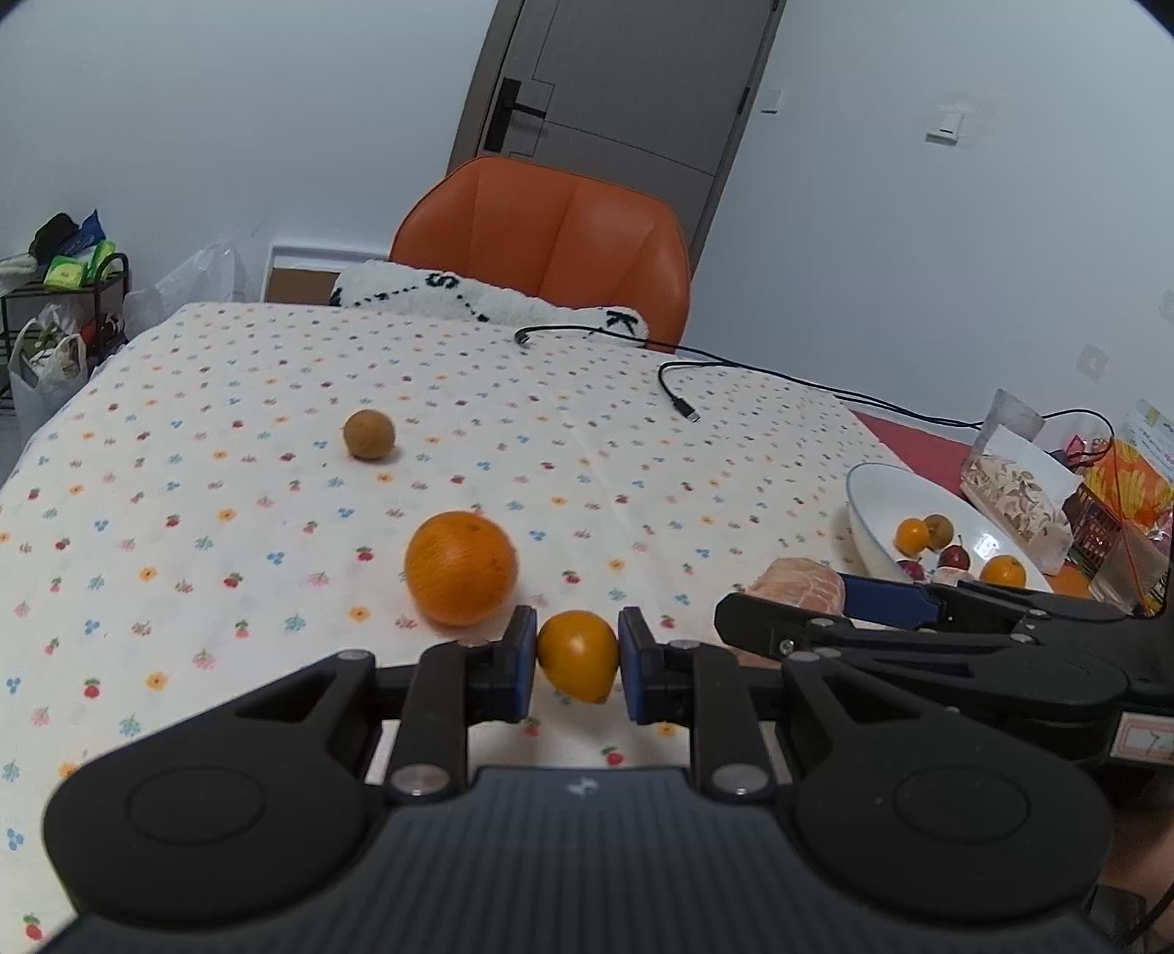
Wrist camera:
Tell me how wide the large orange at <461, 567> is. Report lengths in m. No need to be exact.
0.04
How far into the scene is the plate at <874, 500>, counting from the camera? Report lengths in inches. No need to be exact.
14
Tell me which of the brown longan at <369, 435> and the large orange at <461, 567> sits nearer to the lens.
large orange
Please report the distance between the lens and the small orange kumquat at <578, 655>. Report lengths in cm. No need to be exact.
13
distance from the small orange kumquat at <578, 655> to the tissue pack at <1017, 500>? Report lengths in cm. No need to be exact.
55
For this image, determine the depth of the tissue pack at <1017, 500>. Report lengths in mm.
435
